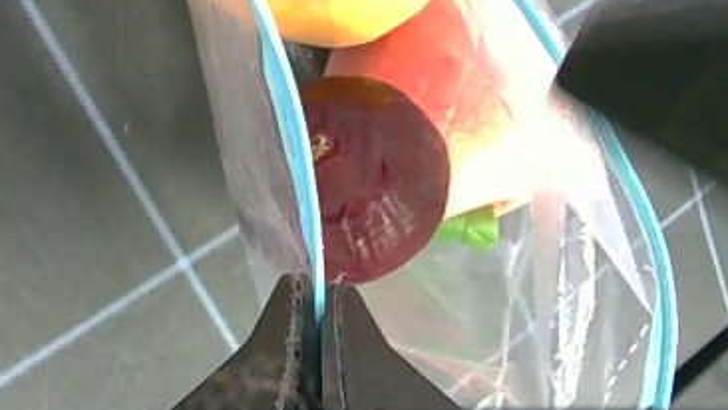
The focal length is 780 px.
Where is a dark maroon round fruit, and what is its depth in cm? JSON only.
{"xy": [380, 156], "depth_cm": 18.0}
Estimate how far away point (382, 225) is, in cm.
18.0
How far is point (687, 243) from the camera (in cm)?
35.9
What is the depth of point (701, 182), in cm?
8.1
